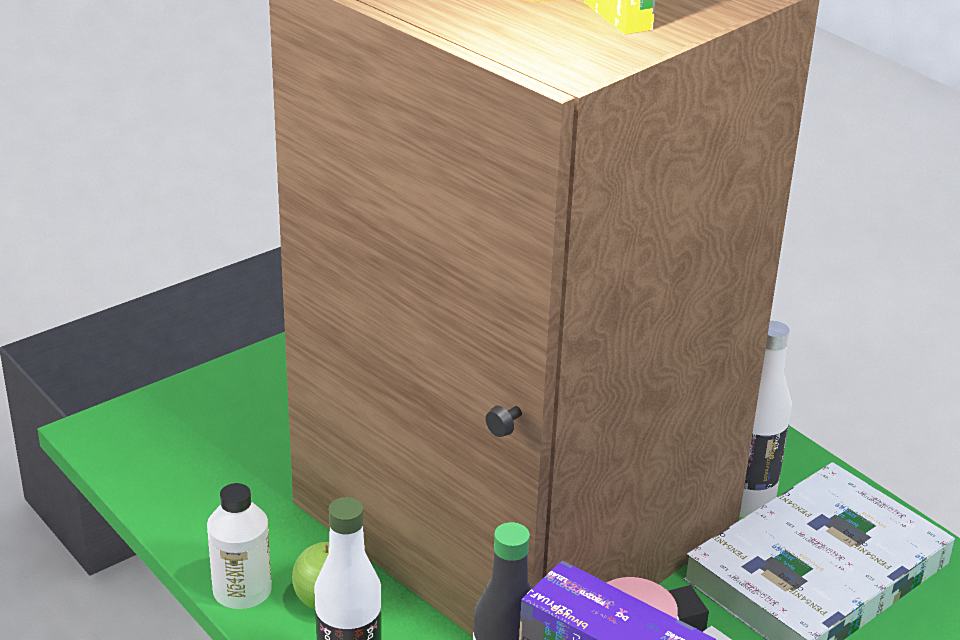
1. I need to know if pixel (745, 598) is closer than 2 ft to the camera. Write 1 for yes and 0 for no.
0
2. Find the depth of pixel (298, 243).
5.1 ft
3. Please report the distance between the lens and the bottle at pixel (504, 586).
4.6 ft
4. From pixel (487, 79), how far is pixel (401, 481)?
1.6 ft
